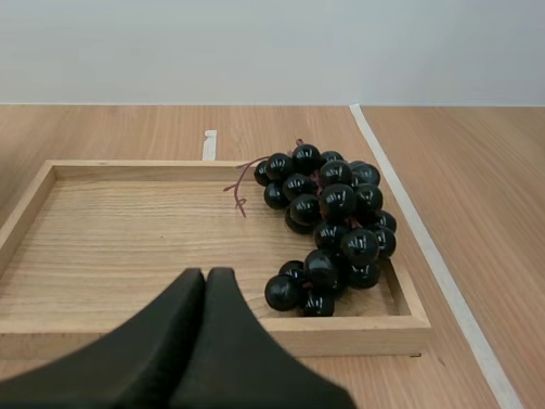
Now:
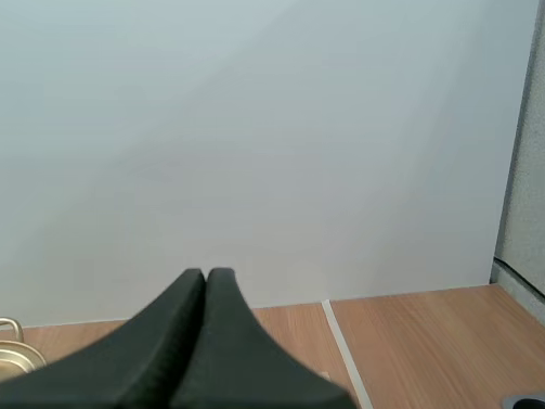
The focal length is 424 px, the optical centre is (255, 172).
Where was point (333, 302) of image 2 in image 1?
[363, 106]
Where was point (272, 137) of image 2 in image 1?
out of view
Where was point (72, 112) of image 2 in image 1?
out of view
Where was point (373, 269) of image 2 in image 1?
[421, 69]
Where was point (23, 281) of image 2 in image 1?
out of view
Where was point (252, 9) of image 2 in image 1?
out of view
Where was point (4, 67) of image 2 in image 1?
out of view
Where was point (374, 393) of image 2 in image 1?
[416, 193]
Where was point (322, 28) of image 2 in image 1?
out of view
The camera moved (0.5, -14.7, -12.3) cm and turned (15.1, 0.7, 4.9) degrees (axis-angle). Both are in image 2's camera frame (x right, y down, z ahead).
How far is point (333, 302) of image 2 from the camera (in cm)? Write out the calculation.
Match in image 1: (363, 106)
Lens distortion: small
With the camera's turn undone = (363, 106) rotated by (-15.1, -0.7, -4.9) degrees = (355, 210)
Shift in y = 210 - 302 = -92 px
Pixels from centre = 210 - 172 = 38 px
Depth = (focal length × move down - pixels from centre × move ahead) / shift = (424 × (-14.7) - 38 × (-12.3)) / (-92) = (-6232.8 - (-467.4)) / (-92) = -5765.4 / (-92) = 62.7 cm
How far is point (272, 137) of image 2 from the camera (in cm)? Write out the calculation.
Match in image 1: out of view, so can't triangulate
Depth ≈ 53.4 cm
